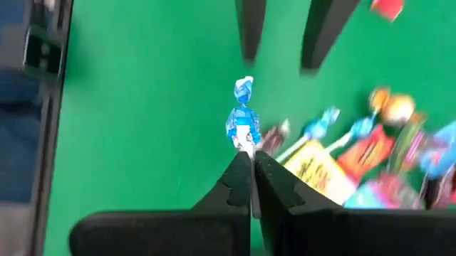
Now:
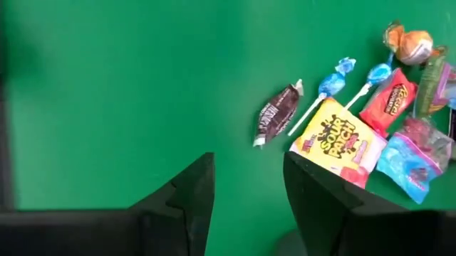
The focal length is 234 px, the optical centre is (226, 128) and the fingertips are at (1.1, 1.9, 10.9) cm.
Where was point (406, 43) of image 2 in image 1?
[389, 105]
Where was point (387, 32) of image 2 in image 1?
[374, 93]
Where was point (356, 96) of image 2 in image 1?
[338, 141]
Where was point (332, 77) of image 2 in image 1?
[317, 122]
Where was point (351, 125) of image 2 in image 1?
[327, 167]
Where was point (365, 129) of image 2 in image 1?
[340, 172]
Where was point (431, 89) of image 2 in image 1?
[404, 149]
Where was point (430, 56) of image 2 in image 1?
[409, 120]
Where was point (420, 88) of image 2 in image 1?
[395, 146]
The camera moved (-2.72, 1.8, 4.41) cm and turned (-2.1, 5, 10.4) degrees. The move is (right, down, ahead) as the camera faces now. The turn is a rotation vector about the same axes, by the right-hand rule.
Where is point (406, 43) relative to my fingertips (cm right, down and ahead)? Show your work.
Same point in image 1: (389, 105)
Lens distortion: small
Without the rotation = (389, 105) rotated by (2.1, -5, -10.4) degrees = (354, 72)
Parallax in x = 354 − 406 = -52 px
Pixels from centre = 354 − 226 = 128 px
Depth = (focal length × move right − pixels from centre × move ahead) ÷ parallax = (234 × (-2.72) − 128 × 4.41) ÷ (-52) = (-636.48 − 564.48) ÷ (-52) = -1200.96 ÷ (-52) = 23.1 cm
Right of the camera ≈ 18.0 cm
Down from the camera ≈ -8.5 cm
Offset = (right, down, depth) − fingertips = (18.0, -8.5, 23.1) − (1.1, 1.9, 10.9) = (16.9, -10.4, 12.2) cm
Between the fingers? no
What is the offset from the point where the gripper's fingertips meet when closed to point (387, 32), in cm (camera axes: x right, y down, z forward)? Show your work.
Same point in image 1: (374, 93)
Lens distortion: small
Without the rotation = (374, 93) rotated by (2.1, -5, -10.4) degrees = (339, 63)
Parallax in x = 339 − 387 = -48 px
Pixels from centre = 339 − 226 = 113 px
Depth = (focal length × move right − pixels from centre × move ahead) ÷ parallax = (234 × (-2.72) − 113 × 4.41) ÷ (-48) = (-636.48 − 498.33) ÷ (-48) = -1134.81 ÷ (-48) = 23.6 cm
Right of the camera ≈ 16.6 cm
Down from the camera ≈ -9.8 cm
Offset = (right, down, depth) − fingertips = (16.6, -9.8, 23.6) − (1.1, 1.9, 10.9) = (15.5, -11.7, 12.7) cm
Between the fingers? no
